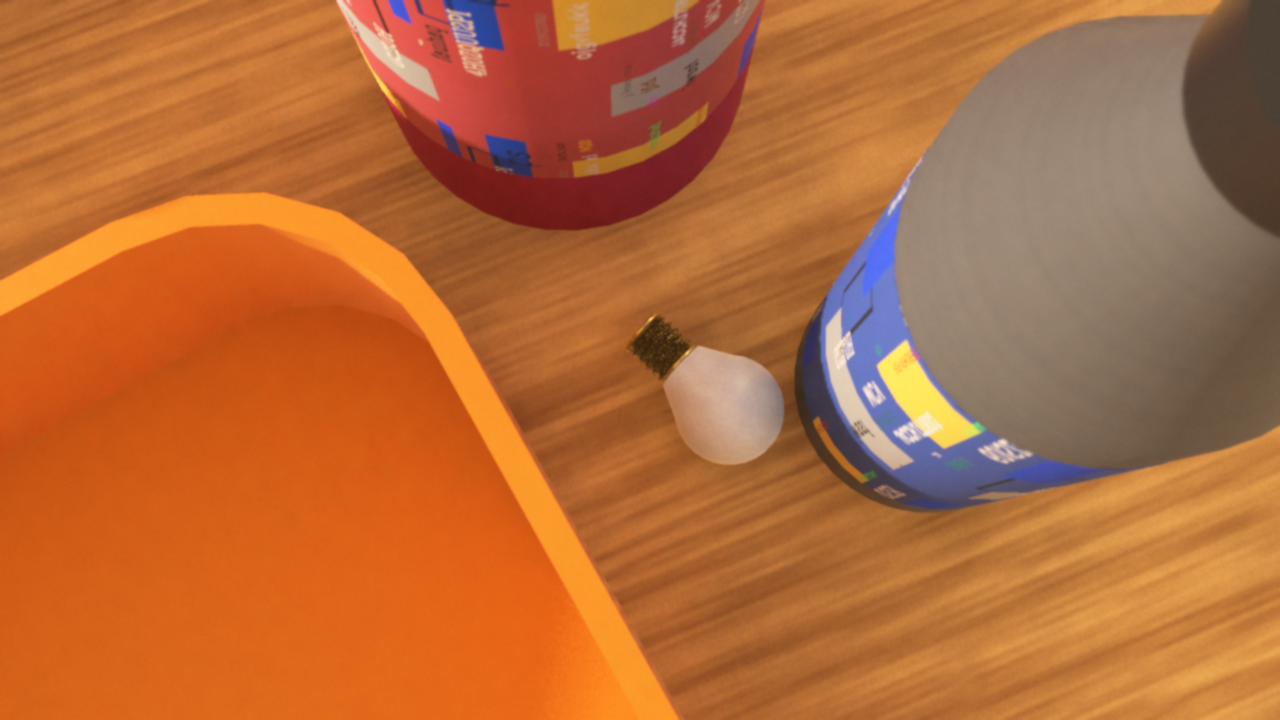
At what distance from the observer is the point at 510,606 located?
0.286m

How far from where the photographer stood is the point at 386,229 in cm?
30.4

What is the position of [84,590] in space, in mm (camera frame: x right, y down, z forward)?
(-124, 51, 285)

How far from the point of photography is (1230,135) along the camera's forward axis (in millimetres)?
118

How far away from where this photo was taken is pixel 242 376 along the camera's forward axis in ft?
0.965

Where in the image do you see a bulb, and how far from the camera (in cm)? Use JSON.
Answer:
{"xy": [712, 394], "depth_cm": 27.4}

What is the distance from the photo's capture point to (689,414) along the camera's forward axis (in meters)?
0.277

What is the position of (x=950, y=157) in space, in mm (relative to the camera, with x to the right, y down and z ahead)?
(41, -26, 167)

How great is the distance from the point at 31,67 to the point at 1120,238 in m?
0.268

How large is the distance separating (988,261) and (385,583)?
17.4 centimetres

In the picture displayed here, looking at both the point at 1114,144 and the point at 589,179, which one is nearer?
the point at 1114,144

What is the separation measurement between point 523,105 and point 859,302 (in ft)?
0.223

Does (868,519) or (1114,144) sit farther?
(868,519)

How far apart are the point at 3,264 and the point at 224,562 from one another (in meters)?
0.090

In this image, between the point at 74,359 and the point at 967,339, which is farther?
the point at 74,359

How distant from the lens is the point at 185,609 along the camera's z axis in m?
0.285

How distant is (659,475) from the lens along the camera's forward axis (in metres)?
0.294

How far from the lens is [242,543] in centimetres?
28.7
